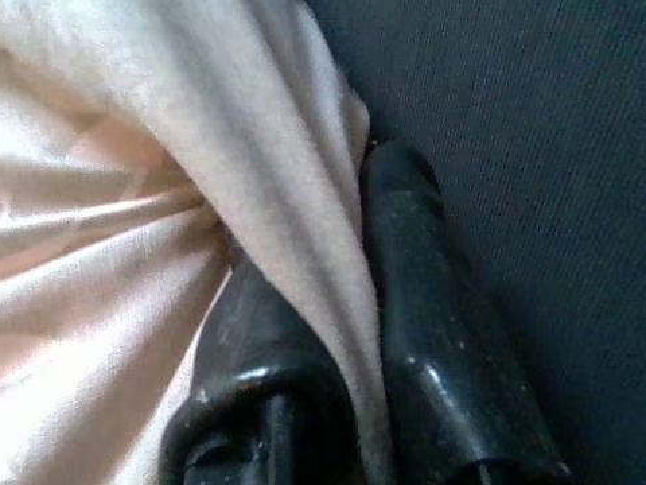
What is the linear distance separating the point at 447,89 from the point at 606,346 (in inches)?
2.69

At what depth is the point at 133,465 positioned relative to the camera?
7.2 cm

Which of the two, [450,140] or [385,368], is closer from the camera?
[385,368]

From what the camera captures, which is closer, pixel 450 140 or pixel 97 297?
pixel 97 297

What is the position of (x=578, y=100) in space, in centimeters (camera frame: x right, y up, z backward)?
(5.3, 2.9, -11.3)

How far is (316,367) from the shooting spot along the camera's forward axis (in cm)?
5.3

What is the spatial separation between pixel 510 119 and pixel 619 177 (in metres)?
0.026

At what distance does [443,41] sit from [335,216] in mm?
80

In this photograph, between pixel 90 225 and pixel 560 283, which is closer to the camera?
pixel 90 225

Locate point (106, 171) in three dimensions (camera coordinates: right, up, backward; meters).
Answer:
(-0.032, 0.011, -0.080)

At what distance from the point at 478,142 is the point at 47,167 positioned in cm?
9.0

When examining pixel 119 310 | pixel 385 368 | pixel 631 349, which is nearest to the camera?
pixel 385 368

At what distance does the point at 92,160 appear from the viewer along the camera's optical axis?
0.261 ft

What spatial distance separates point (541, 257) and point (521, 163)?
0.072 ft

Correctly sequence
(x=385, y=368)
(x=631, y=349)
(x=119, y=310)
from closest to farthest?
1. (x=385, y=368)
2. (x=119, y=310)
3. (x=631, y=349)

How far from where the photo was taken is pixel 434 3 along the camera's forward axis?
0.129 meters

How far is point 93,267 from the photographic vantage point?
7.9cm

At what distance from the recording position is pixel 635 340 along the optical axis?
114mm

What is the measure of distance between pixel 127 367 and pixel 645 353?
0.103 meters

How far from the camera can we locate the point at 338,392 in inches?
2.12

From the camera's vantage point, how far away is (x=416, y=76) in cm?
13.1

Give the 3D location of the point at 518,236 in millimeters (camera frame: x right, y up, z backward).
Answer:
(45, 1, -125)

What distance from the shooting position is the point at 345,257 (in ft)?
0.205
